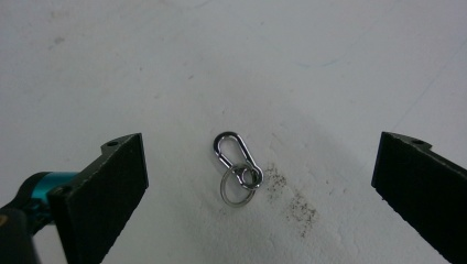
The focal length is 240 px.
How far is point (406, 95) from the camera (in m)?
0.20
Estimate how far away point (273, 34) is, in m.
0.22
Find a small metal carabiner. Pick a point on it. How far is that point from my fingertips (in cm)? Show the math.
Where the fingertips would meet: pixel (252, 145), depth ≈ 11.2 cm
Small metal carabiner: pixel (251, 186), depth ≈ 17.0 cm
Forward = object depth − fingertip depth = 17.0 − 11.2 = 5.8 cm
Right of the fingertips ≈ 0.4 cm
Down from the fingertips ≈ 3.2 cm
Distance = √(forward² + right² + down²) = √(5.8² + 0.4² + 3.2²) = 6.6 cm
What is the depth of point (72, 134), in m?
0.18
